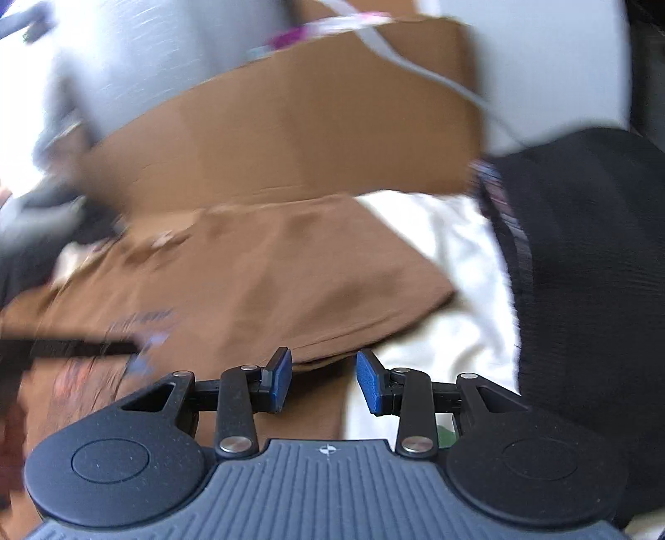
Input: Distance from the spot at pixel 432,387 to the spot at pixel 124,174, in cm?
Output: It comes to 70.3cm.
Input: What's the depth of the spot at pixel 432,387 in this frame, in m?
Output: The camera is 0.086m from the spot at pixel 432,387.
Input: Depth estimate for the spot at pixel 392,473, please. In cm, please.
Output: I'd say 4.8cm.
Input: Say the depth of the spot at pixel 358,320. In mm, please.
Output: That's 220mm.
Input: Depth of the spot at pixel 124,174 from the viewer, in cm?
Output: Depth: 51.8cm.
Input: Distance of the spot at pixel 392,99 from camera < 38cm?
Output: Yes.
